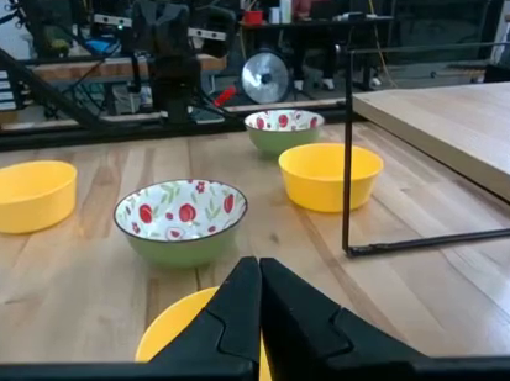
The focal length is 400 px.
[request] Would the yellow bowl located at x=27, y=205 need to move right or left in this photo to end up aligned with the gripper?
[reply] right
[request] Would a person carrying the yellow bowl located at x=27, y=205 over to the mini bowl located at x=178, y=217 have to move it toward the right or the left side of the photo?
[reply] right
